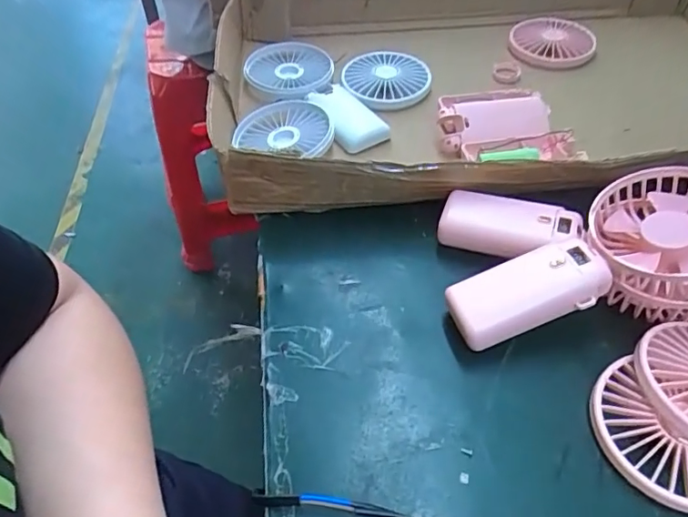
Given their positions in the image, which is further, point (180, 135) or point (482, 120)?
point (180, 135)

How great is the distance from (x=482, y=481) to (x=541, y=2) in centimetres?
55.5

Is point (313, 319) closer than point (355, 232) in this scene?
Yes

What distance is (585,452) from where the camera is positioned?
290mm

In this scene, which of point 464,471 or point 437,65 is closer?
point 464,471

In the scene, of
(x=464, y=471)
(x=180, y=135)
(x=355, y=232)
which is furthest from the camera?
(x=180, y=135)

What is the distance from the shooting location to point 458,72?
0.652 m

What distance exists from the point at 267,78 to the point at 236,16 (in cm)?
9.3

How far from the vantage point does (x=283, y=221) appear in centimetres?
41.6

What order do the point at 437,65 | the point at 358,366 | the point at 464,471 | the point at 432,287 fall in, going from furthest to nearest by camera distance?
1. the point at 437,65
2. the point at 432,287
3. the point at 358,366
4. the point at 464,471

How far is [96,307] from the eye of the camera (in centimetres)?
34.2

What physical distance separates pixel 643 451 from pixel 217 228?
3.642 ft

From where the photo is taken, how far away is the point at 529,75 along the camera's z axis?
0.576 meters

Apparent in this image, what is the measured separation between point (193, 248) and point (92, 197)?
0.498 metres

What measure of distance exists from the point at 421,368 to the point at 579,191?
0.643ft

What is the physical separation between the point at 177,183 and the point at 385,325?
3.193 feet

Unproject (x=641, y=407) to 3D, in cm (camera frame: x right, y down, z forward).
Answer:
(16.4, 8.2, 29.2)

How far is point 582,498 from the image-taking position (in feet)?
0.903

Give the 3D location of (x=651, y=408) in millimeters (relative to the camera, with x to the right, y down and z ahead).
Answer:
(168, 82, 290)

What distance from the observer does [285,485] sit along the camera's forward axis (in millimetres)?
283

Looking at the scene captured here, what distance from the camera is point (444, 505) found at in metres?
0.273

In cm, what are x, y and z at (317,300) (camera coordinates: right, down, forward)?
(-1.8, 2.9, 36.1)

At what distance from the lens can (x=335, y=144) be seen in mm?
470
